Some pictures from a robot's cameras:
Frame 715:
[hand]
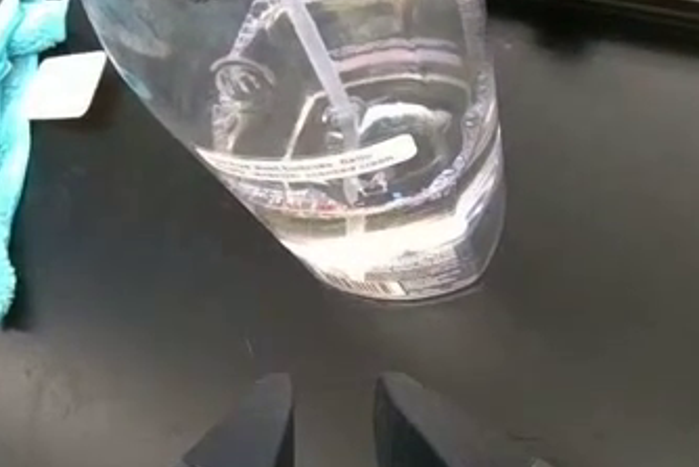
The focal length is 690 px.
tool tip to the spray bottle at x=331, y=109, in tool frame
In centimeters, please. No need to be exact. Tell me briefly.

Estimate: 0 cm left, 4 cm up and 5 cm forward.

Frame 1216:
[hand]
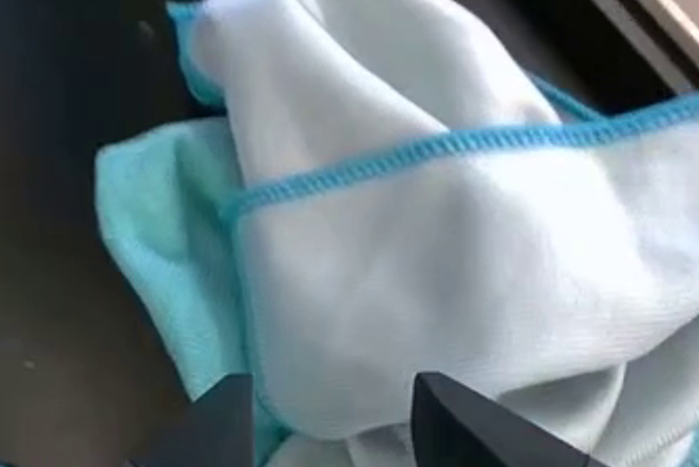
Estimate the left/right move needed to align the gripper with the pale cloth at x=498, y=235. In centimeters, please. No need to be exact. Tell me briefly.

Should be 4 cm right.

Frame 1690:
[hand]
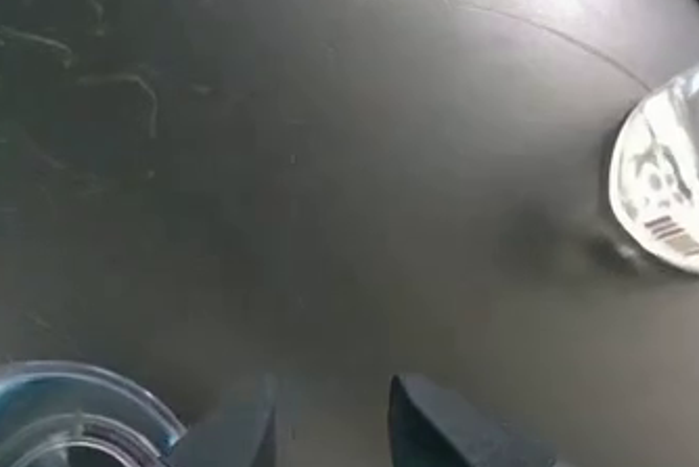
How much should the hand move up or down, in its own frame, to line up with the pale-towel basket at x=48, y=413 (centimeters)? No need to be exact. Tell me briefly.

About 6 cm down.

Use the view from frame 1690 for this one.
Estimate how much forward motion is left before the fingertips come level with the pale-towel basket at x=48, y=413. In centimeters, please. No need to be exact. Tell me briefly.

Approx. 10 cm.

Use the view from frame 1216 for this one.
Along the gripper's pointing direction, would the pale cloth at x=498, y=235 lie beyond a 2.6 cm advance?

Yes

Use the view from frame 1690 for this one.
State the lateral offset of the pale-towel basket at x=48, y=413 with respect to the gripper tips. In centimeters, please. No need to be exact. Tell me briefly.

Close to 9 cm left.

